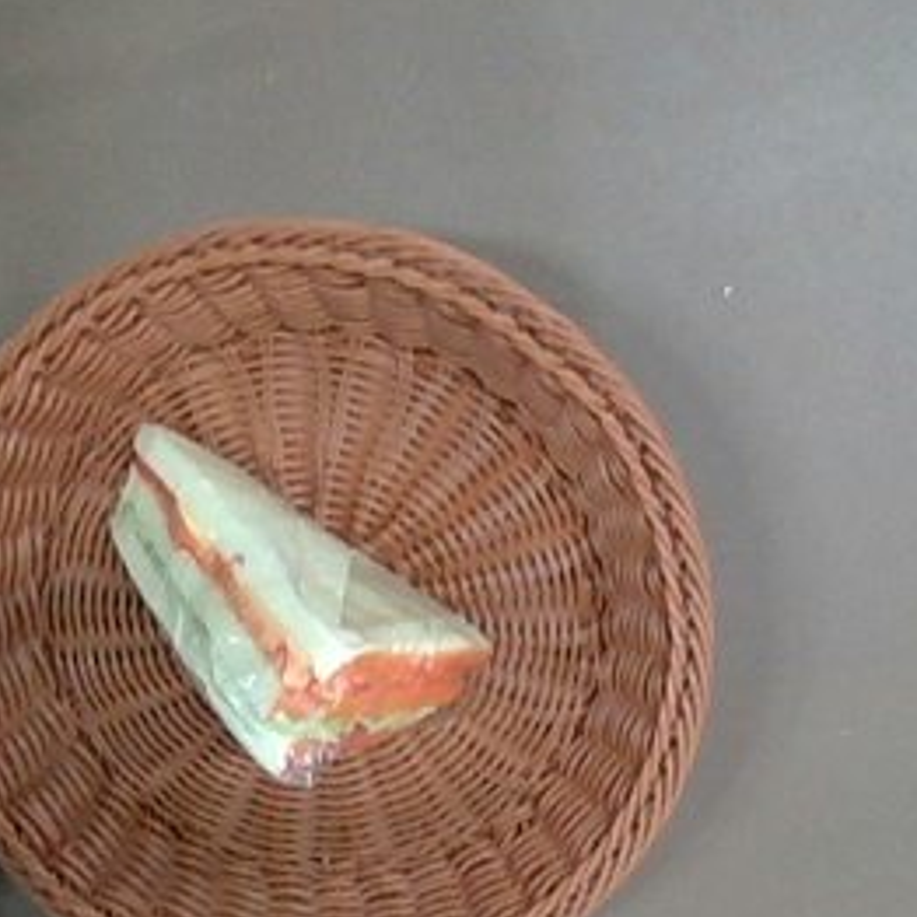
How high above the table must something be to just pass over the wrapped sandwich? 12.6 cm
